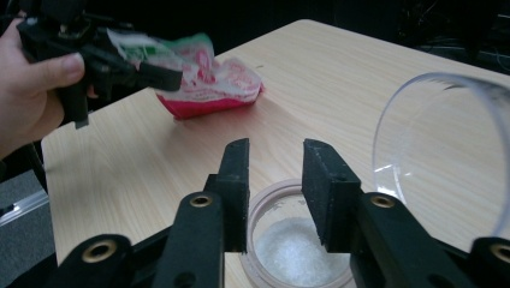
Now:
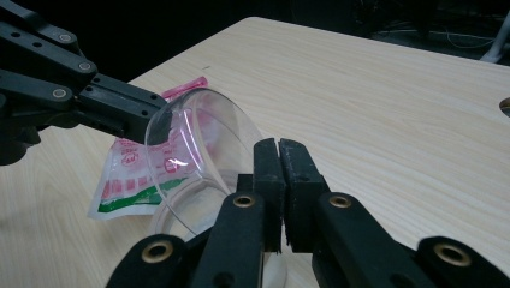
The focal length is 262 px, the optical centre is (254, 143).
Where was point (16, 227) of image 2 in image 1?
[74, 203]
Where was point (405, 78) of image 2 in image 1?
[478, 102]
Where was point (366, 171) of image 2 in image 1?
[436, 195]
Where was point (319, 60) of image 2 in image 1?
[379, 72]
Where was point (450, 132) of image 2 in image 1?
out of view
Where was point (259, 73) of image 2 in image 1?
[315, 79]
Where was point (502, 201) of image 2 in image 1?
out of view
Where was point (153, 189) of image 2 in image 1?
hidden
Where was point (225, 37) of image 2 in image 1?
[278, 38]
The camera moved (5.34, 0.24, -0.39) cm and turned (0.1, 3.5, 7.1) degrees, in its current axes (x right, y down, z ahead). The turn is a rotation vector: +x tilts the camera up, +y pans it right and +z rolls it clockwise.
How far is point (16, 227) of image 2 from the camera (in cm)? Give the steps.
Same point in image 1: (74, 203)
Lens distortion: small
Corrected for the turn = (74, 203) rotated by (-0.1, -3.5, -7.1) degrees = (59, 230)
Disparity in x = 59 - 16 = 43 px
Pixels from centre = 59 - 254 = -195 px
Depth = (focal length · move right - pixels from centre · move ahead) / disparity = (262 · 5.34 - (-195) · (-0.39)) / 43 = (1399.08 - 76.05) / 43 = 1323.03 / 43 = 30.8 cm
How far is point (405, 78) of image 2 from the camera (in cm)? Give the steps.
Same point in image 1: (478, 102)
Lens distortion: small
Corrected for the turn = (478, 102) rotated by (-0.1, -3.5, -7.1) degrees = (445, 79)
Disparity in x = 445 - 405 = 40 px
Pixels from centre = 445 - 254 = 191 px
Depth = (focal length · move right - pixels from centre · move ahead) / disparity = (262 · 5.34 - 191 · (-0.39)) / 40 = (1399.08 - (-74.49)) / 40 = 1473.57 / 40 = 36.8 cm
